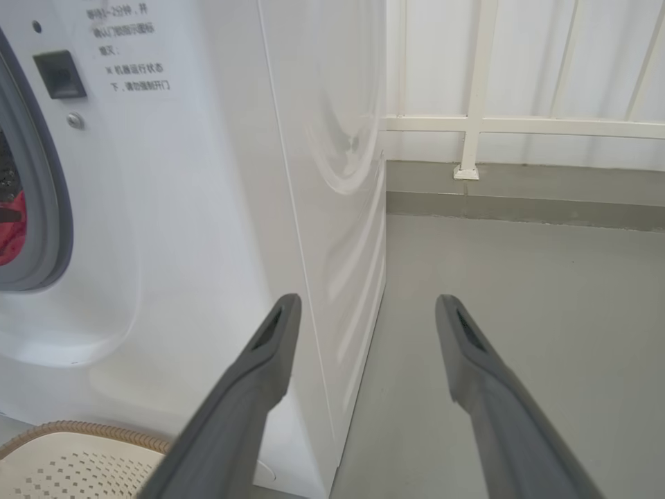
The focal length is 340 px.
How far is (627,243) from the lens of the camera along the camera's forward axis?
0.83 m

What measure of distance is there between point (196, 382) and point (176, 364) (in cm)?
2.4

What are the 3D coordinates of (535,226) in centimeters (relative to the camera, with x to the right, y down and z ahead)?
(57.9, -6.5, 93.7)

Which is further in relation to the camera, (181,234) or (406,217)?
(406,217)

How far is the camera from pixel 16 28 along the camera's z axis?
0.18 metres

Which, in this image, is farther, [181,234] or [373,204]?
[373,204]

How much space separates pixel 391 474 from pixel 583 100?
1.11 metres

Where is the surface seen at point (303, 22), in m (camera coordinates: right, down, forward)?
(-0.018, -0.138, 0.218)

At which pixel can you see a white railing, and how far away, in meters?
(483, 91), 0.944 meters

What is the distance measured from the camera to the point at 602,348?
0.56 m

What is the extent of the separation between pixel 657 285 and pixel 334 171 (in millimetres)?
828

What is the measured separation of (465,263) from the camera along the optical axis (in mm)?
827

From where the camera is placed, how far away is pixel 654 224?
854mm

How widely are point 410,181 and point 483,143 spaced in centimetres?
28.9

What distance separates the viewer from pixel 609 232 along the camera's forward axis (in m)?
0.88

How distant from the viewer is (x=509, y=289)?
731mm

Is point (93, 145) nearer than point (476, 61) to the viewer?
Yes

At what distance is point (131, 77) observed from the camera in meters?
0.15
